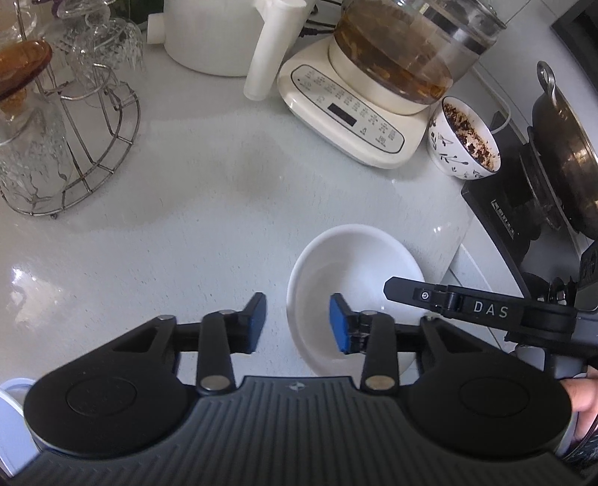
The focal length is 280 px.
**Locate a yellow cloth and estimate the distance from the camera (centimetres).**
not in view

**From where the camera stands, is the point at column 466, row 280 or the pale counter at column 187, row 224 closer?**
the pale counter at column 187, row 224

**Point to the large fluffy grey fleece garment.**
not found

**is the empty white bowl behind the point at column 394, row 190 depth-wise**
nope

